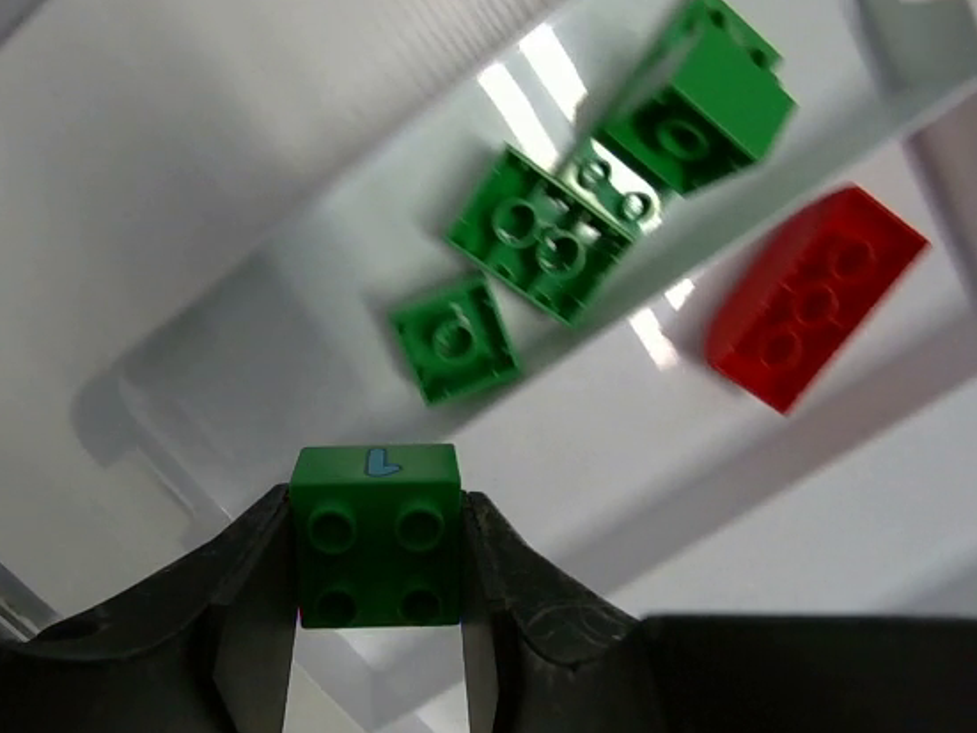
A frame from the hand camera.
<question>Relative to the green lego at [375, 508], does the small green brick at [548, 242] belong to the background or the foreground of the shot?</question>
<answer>The background</answer>
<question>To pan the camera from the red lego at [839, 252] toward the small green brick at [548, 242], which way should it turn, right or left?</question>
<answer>Left</answer>
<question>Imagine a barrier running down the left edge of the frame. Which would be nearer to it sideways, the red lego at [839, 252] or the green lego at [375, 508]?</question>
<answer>The green lego</answer>
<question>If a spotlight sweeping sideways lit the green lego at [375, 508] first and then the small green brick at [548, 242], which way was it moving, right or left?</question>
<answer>Right</answer>
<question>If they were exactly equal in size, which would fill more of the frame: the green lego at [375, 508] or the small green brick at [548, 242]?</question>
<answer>The green lego</answer>
